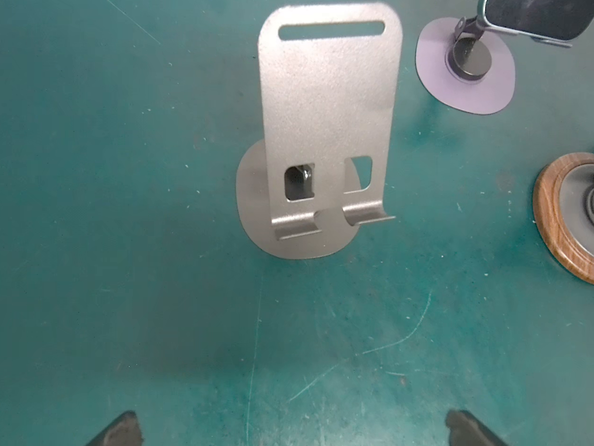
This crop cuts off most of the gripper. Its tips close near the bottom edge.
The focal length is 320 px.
what's the in-plane offset to the bare grey stand near x=324, y=126 from the tool tip's line
[centimeters] Round it.
1 cm right; 7 cm up
how far ahead along the gripper direction is the bare grey stand near x=324, y=126
[centimeters] Round it.
8 cm
